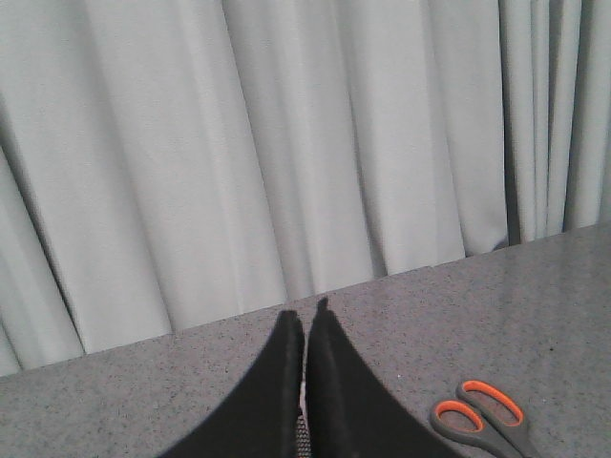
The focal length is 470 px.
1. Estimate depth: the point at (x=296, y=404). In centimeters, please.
approximately 7.4 cm
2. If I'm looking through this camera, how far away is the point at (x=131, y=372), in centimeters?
approximately 54.4 cm
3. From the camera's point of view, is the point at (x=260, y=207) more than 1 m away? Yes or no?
no
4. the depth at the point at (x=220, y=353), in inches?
approximately 22.1 in
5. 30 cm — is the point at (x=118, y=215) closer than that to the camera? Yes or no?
no
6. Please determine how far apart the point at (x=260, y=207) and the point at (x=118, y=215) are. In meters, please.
approximately 0.166 m
